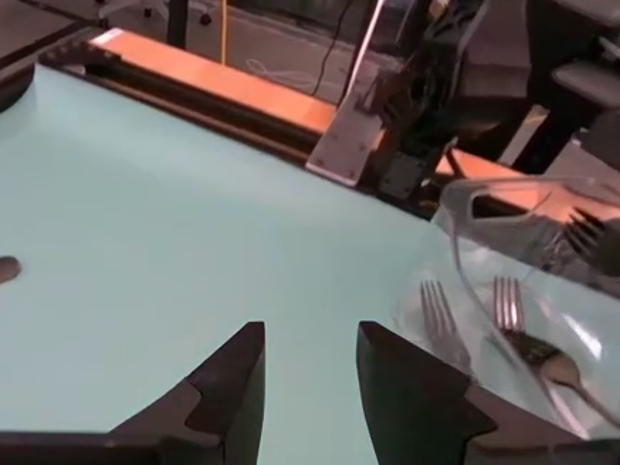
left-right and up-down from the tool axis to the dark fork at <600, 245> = right: 10.1 inches; down: 2.3 inches
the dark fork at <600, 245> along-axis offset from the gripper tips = 9.9 inches
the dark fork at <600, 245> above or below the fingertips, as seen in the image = above
